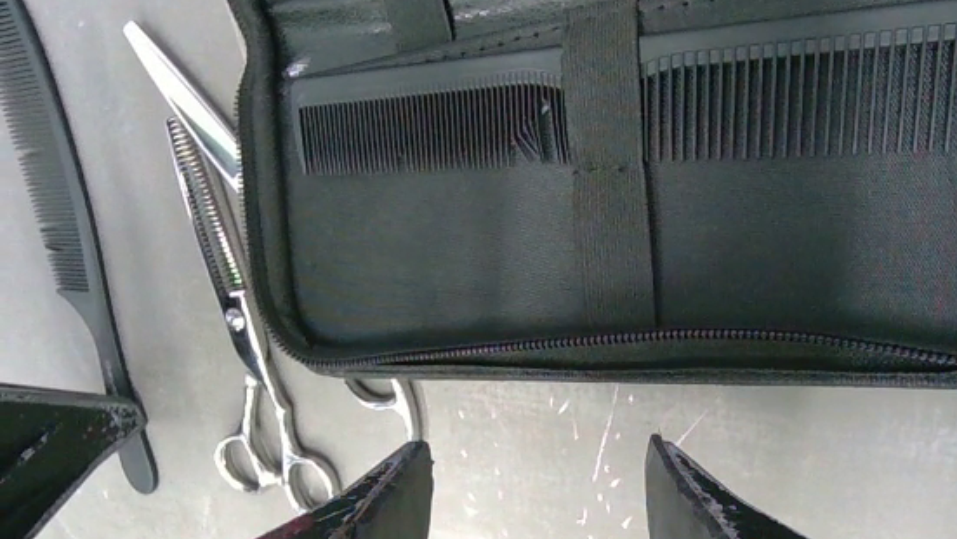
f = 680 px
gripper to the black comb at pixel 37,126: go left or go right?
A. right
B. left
B.
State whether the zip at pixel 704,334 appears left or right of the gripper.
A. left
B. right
B.
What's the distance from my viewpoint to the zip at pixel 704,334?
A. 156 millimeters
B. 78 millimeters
A.
